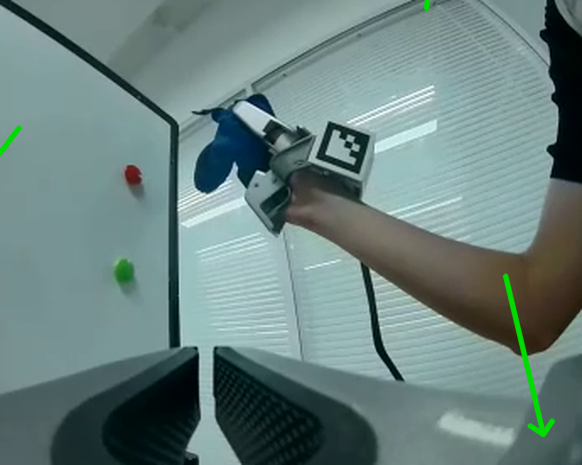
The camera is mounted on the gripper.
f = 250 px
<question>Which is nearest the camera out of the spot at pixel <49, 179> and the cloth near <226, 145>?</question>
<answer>spot at pixel <49, 179></answer>
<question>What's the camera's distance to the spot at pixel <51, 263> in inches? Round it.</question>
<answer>7</answer>
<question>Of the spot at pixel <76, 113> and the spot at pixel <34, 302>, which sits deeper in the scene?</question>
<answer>spot at pixel <76, 113></answer>
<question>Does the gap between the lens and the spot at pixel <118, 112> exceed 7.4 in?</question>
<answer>yes</answer>
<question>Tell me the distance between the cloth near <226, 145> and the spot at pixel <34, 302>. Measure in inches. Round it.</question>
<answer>11</answer>
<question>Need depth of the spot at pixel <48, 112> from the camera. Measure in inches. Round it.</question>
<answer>7</answer>
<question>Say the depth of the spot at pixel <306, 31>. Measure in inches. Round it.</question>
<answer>42</answer>
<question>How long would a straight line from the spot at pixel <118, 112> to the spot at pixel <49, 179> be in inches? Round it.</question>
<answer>7</answer>
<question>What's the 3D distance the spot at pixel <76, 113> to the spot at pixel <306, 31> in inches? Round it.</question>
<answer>49</answer>
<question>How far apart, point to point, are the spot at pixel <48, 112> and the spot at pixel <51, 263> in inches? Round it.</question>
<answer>7</answer>
